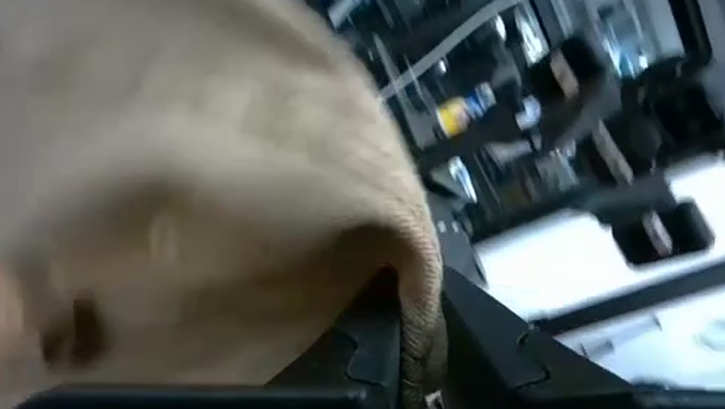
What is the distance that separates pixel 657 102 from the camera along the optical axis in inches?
13.87

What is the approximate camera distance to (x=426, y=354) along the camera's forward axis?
0.084 meters

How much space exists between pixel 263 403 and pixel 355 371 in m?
0.027

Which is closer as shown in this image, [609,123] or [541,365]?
[541,365]

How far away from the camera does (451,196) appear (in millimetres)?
1677

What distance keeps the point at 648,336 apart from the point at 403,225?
4241 millimetres

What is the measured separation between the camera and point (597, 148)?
376mm

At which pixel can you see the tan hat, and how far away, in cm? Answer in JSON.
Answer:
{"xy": [417, 317], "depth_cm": 8.4}

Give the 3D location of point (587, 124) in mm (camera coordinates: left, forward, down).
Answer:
(-170, 358, -60)

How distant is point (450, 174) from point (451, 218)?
15.9 cm

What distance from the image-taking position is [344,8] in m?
3.332

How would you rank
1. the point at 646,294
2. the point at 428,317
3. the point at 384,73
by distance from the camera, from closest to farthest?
the point at 428,317 → the point at 646,294 → the point at 384,73

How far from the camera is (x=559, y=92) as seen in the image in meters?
0.381

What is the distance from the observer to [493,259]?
3.948m

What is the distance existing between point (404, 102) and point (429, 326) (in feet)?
4.597

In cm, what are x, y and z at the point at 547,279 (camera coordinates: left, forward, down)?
(-144.9, 370.8, 58.7)

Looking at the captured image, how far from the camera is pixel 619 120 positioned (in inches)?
14.49

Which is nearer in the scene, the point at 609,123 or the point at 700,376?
the point at 609,123
